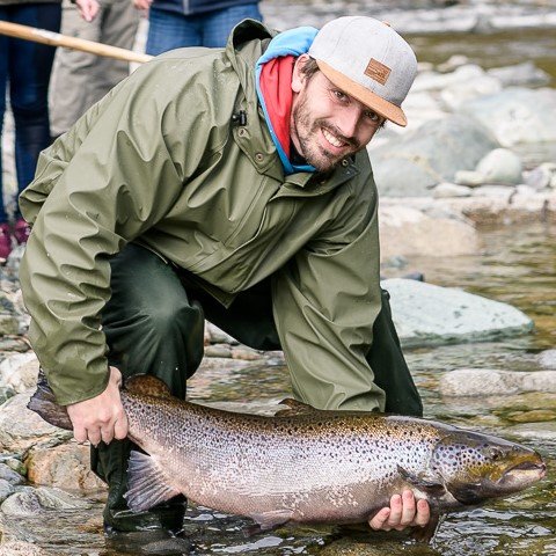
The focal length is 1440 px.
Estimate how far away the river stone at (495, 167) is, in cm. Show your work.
Edges: (475, 168), (522, 168)
Physical size ≈ 34.5 cm
Size in pixels = 522 - 475 = 47 px
Depth = focal length * physical size / size in pixels = 1440 * 34.5 / 47 = 1057.0 cm
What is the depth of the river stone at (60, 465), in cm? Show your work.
Edges: (28, 480), (101, 481)
Physical size ≈ 24.2 cm
Size in pixels = sqrt((101 - 28)^2 + (481 - 480)^2) = 73 px
Depth = focal length * physical size / size in pixels = 1440 * 24.2 / 73 = 477.4 cm
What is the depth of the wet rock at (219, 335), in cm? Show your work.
Edges: (205, 342), (238, 342)
Physical size ≈ 15.3 cm
Size in pixels = 238 - 205 = 33 px
Depth = focal length * physical size / size in pixels = 1440 * 15.3 / 33 = 667.6 cm
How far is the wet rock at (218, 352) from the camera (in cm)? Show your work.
Edges: (203, 351), (232, 351)
Physical size ≈ 12.4 cm
Size in pixels = 232 - 203 = 29 px
Depth = focal length * physical size / size in pixels = 1440 * 12.4 / 29 = 615.7 cm
